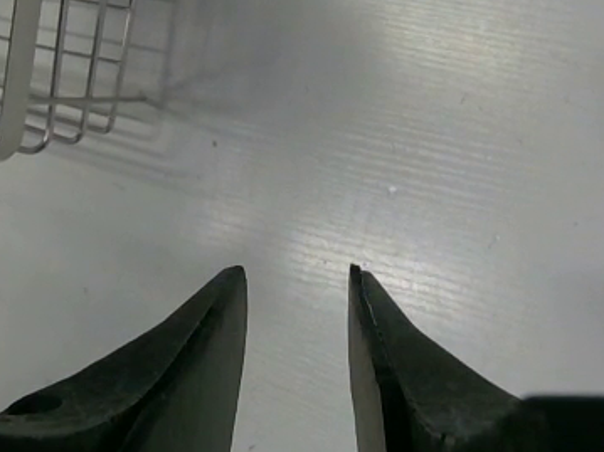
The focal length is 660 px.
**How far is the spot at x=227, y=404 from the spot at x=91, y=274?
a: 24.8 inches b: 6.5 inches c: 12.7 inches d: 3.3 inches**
c

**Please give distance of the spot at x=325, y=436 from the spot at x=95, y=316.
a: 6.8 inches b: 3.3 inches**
a

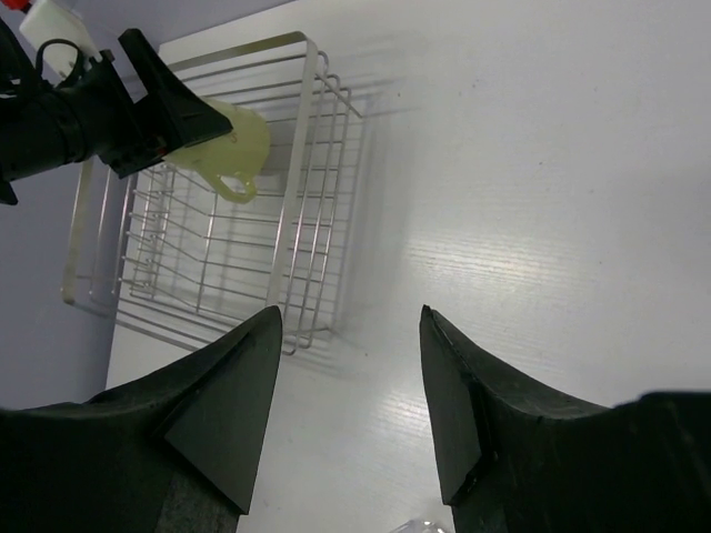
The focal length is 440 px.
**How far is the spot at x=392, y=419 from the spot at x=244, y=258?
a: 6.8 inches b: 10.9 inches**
b

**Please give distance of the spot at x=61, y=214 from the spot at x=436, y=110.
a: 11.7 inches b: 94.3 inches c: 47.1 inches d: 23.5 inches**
d

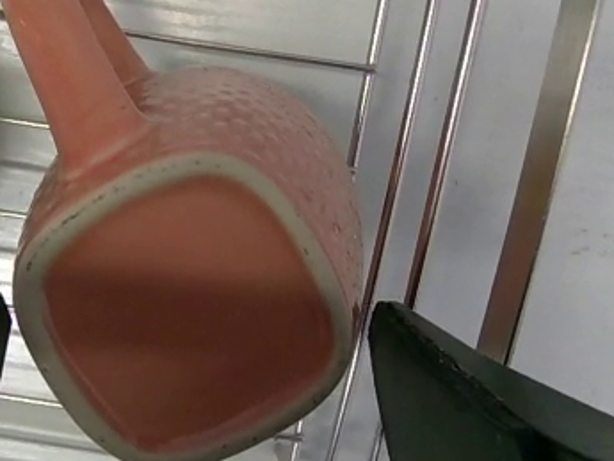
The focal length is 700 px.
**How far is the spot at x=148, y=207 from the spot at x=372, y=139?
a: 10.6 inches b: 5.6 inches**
b

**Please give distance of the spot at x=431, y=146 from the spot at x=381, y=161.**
0.7 inches

